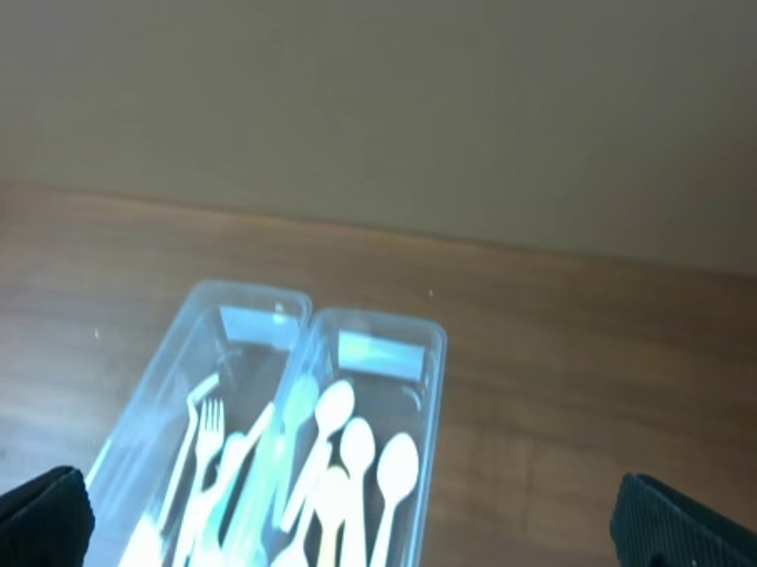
> my fingertips and the white spoon at column 397, row 466, less than 100 cm apart?
Yep.
